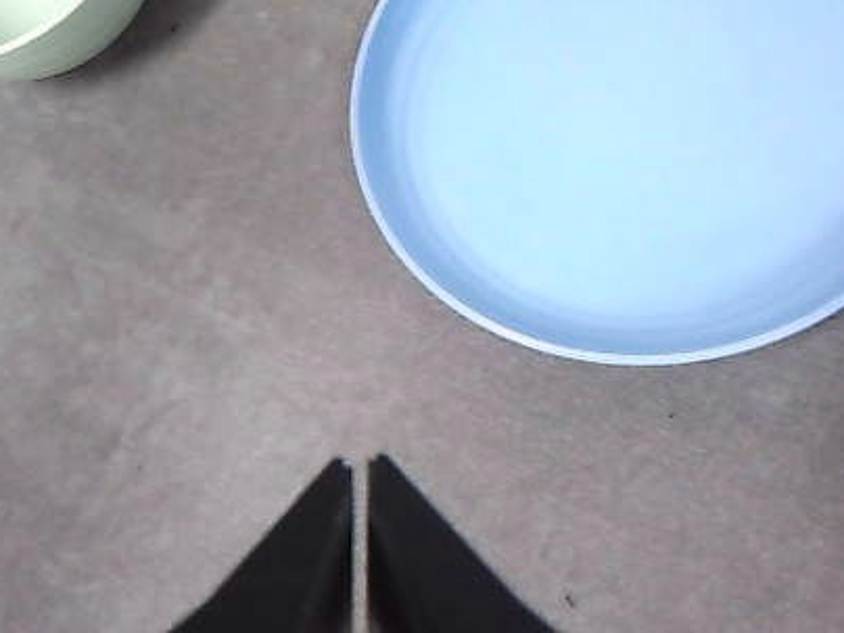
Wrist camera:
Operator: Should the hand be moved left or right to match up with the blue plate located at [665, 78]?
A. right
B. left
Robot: A
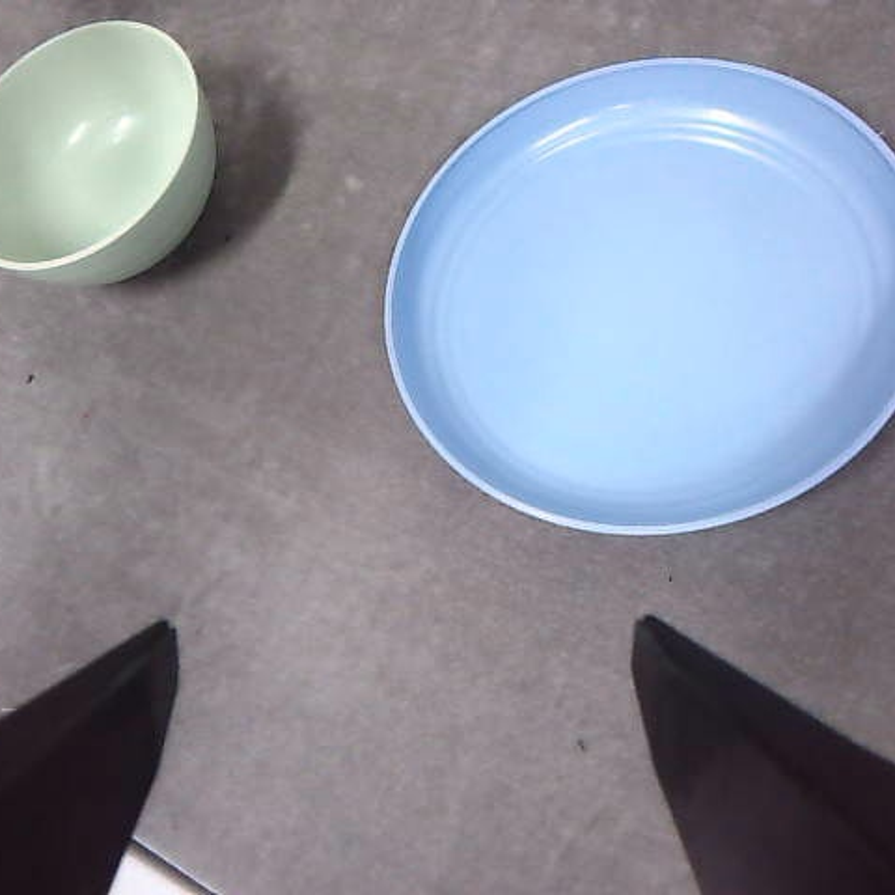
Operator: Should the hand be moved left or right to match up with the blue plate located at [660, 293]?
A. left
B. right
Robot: B
